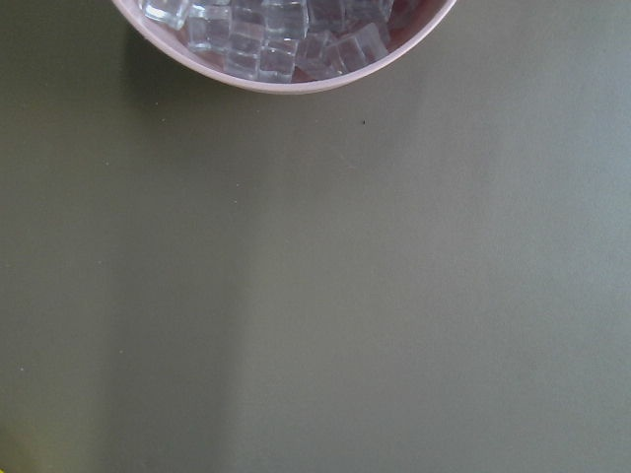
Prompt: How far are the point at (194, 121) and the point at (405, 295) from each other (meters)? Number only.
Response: 0.191

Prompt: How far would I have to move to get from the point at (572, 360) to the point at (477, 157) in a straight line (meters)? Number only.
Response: 0.164

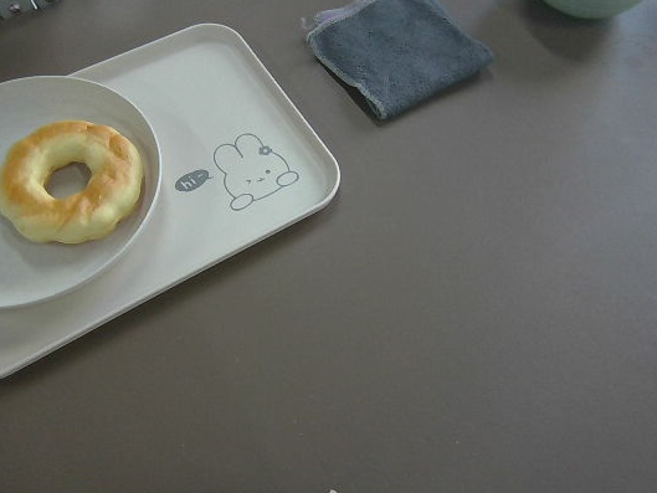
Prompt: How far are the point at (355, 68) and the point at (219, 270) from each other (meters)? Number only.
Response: 0.219

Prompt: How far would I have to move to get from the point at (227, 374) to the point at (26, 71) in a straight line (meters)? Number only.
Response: 0.333

